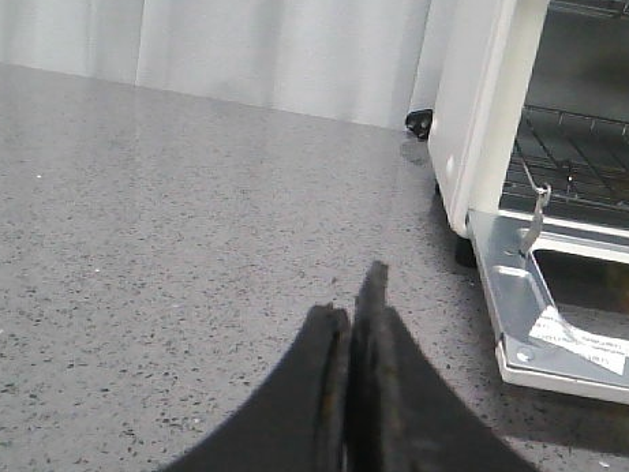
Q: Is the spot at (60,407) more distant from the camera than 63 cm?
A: Nope
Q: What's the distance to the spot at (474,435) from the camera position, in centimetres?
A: 8.1 cm
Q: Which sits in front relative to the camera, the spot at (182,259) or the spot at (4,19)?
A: The spot at (182,259)
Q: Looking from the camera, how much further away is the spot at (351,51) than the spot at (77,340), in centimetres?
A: 44.8 cm
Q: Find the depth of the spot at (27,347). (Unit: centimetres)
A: 29.3 cm
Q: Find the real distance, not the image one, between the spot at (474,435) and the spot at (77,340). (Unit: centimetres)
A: 25.2 cm
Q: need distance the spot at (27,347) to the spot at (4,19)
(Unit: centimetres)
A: 59.7 cm
